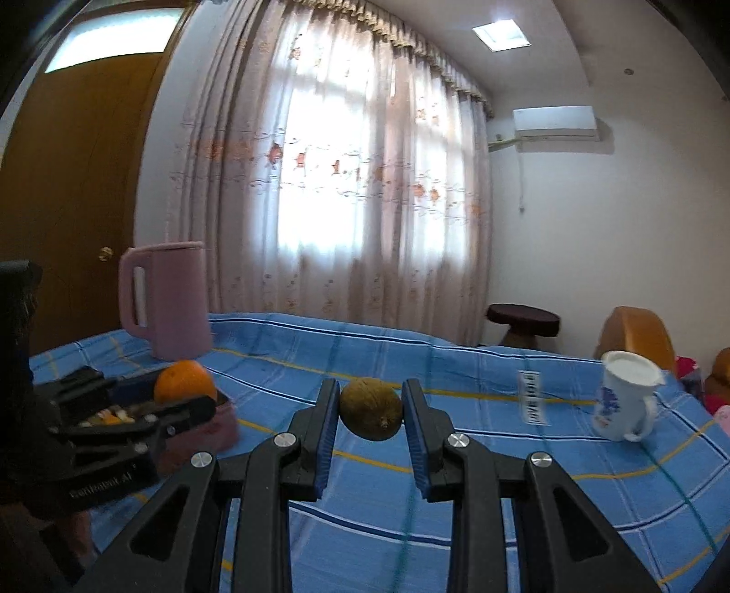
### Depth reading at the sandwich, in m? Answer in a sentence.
I can't tell, because I don't see any sandwich.

### Depth-wise, pixel x=276, y=256 or pixel x=492, y=127: which comes first? Answer in a sentence.
That's pixel x=276, y=256.

### At what distance from the camera does pixel x=336, y=291 appear, in m? Answer in a sentence.
It's roughly 1.41m from the lens.

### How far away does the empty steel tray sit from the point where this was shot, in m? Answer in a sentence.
There isn't an empty steel tray in this view.

### How do the small brownish-green round fruit and pixel x=473, y=105 compare, which is closer to the camera? Answer in a sentence.
It's the small brownish-green round fruit.

